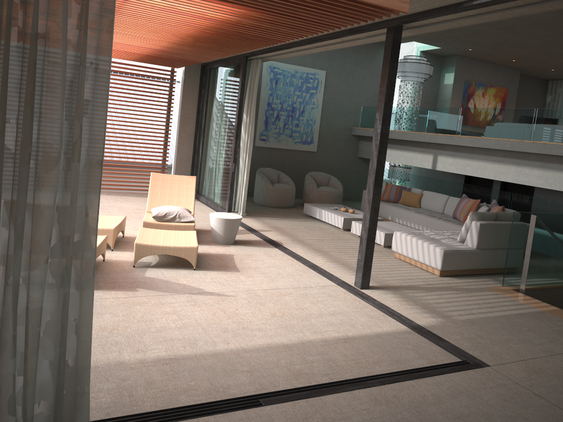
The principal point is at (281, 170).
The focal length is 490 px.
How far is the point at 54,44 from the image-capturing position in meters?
2.03

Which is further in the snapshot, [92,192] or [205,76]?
[205,76]

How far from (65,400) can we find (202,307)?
212 centimetres

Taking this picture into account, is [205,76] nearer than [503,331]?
No

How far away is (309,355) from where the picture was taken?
3748mm

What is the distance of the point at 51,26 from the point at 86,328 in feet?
4.45

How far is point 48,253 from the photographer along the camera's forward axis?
7.14 ft

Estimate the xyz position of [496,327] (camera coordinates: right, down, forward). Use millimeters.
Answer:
(2101, 1538, 4742)

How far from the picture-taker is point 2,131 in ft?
6.56

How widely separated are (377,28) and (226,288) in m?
3.25

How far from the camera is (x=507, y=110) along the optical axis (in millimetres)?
8876

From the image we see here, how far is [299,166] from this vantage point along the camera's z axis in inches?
483

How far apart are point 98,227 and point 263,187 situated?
16.3 feet

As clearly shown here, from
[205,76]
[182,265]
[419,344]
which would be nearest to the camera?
[419,344]

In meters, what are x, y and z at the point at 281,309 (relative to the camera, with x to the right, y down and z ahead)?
(0.00, 1.33, 4.65)

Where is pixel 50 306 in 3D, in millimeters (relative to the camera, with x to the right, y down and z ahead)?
(-1103, 650, 2318)

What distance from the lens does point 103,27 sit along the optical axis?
7.06 ft

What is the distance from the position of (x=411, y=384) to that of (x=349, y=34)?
156 inches

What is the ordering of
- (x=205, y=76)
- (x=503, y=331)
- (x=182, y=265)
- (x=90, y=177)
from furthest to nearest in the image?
(x=205, y=76) > (x=182, y=265) > (x=503, y=331) > (x=90, y=177)

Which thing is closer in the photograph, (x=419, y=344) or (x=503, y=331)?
(x=419, y=344)

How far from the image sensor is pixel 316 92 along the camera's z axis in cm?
1220

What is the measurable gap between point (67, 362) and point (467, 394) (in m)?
2.61

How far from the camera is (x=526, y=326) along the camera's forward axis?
4869mm
